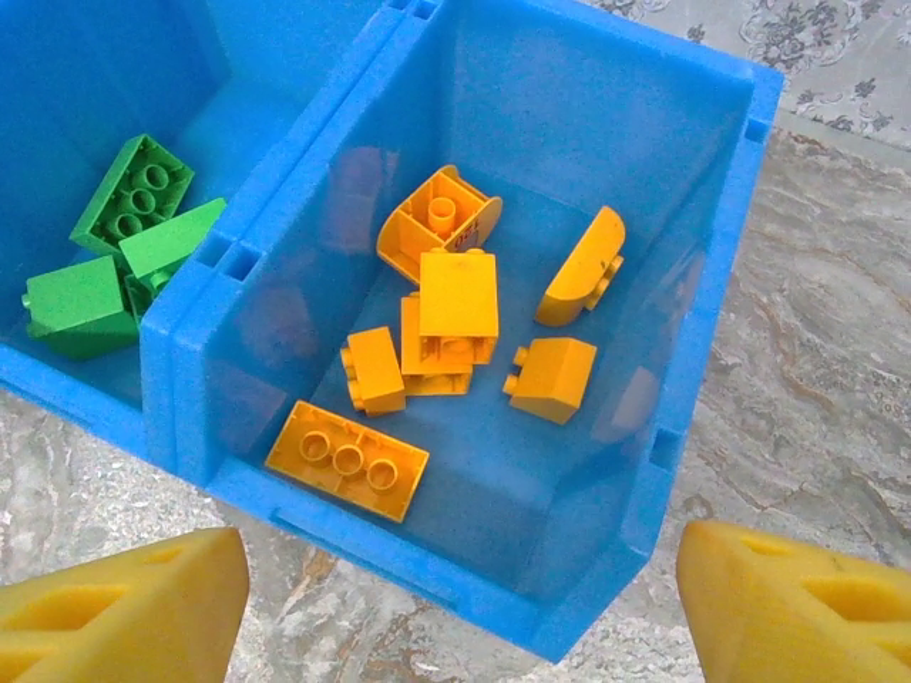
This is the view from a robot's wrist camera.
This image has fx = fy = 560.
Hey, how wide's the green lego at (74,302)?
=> 1.7 in
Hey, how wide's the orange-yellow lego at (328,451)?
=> 1.2 in
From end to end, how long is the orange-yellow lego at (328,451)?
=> 2.5 in
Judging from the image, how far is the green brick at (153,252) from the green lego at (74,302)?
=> 1.9 in
